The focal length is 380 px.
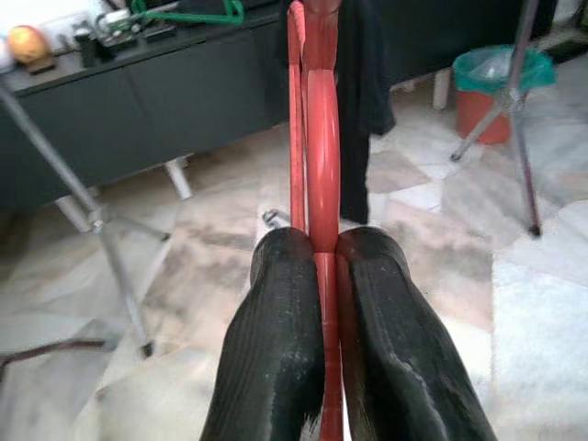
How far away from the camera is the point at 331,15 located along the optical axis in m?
0.091

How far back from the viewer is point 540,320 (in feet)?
2.738

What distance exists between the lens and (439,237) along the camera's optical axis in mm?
1056

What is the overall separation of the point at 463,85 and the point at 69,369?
1423 mm

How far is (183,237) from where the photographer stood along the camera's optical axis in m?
1.253

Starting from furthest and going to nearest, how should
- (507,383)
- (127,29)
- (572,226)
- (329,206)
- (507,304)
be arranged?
(127,29), (572,226), (507,304), (507,383), (329,206)

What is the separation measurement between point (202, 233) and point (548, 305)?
3.231ft

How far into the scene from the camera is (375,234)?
0.285ft

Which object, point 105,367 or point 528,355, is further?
point 105,367

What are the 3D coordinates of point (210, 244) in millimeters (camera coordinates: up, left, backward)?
(-80, 281, -1201)

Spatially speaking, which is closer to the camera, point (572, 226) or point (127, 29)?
point (572, 226)

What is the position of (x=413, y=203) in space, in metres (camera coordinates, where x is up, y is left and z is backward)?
(0.051, -0.362, -1.179)

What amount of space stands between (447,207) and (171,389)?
906 millimetres

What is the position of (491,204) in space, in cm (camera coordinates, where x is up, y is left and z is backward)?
(4.6, -57.4, -111.6)

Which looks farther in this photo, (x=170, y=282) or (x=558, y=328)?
(x=170, y=282)

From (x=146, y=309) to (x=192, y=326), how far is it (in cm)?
16.7

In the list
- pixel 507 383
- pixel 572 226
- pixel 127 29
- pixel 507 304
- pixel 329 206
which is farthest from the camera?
pixel 127 29

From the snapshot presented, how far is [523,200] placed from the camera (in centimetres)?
110.3

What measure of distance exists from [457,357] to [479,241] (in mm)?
1068

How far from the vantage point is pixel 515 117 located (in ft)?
3.097

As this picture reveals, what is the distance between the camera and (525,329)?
825 millimetres

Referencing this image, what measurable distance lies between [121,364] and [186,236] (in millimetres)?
450

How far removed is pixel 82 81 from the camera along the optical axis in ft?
3.283
